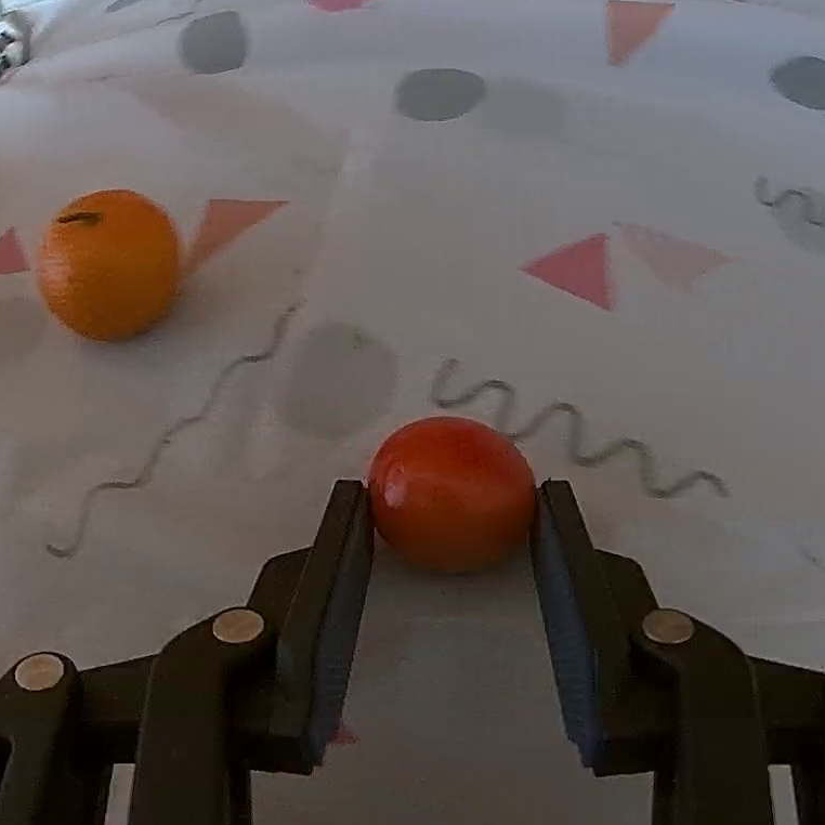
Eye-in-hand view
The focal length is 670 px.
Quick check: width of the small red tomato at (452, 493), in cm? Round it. roughly 3cm
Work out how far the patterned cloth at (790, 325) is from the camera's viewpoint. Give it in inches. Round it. 6in or so.
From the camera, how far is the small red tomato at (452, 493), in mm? That's 109mm.
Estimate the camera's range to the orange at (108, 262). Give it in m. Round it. That's 0.14m.
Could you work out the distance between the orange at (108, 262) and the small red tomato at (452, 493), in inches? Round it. I'd say 4in.
